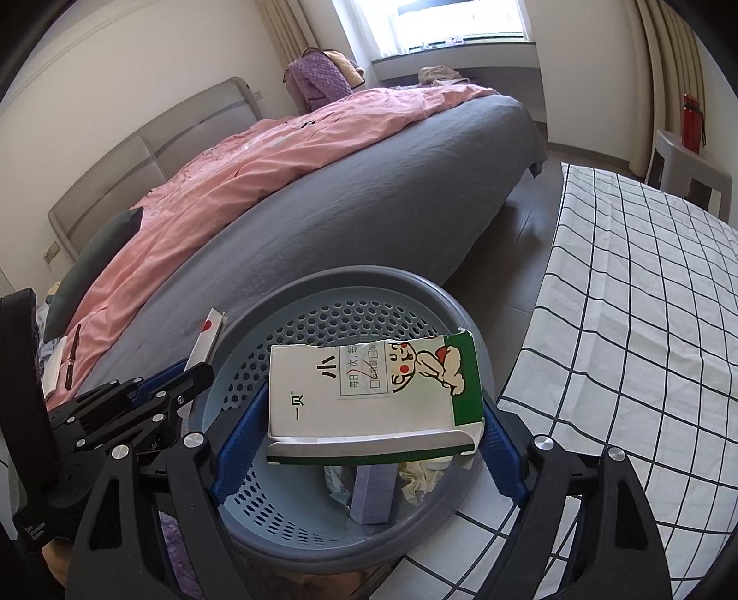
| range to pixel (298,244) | 354 mm |
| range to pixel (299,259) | 352 mm |
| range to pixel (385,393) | 98 mm |
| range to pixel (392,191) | 419 mm |
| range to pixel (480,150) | 551 mm |
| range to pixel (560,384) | 153 mm |
